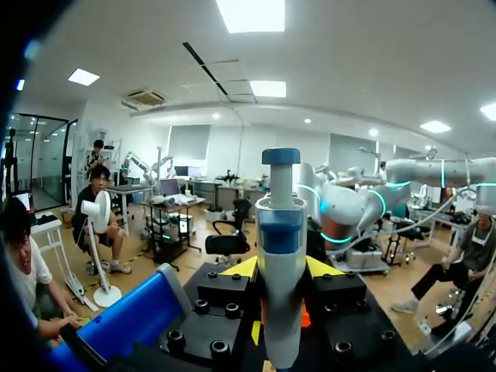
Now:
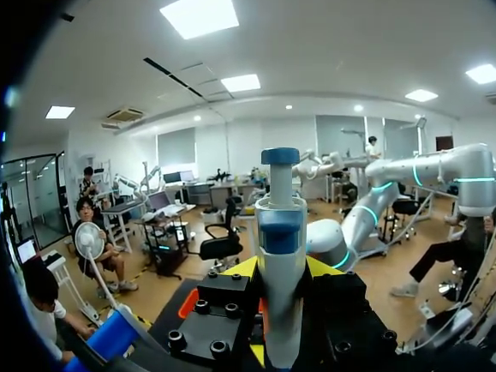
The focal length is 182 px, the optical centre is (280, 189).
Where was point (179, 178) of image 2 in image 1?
[186, 173]
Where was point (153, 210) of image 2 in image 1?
[163, 195]
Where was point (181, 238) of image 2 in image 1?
[183, 230]
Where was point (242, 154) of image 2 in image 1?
[253, 160]
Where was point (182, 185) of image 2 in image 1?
[188, 180]
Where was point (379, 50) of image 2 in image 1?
[404, 78]
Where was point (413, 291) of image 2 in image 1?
[412, 308]
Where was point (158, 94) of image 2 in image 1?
[185, 83]
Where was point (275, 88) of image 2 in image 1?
[299, 99]
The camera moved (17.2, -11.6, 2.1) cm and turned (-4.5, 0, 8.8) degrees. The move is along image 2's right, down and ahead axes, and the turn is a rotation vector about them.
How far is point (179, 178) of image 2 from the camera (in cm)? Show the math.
In image 1: (186, 173)
Lens distortion: too large to triangulate
Depth by eye ≈ 514.3 cm
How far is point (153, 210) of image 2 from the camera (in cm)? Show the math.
In image 1: (163, 195)
Lens distortion: too large to triangulate
Depth by eye ≈ 177.5 cm
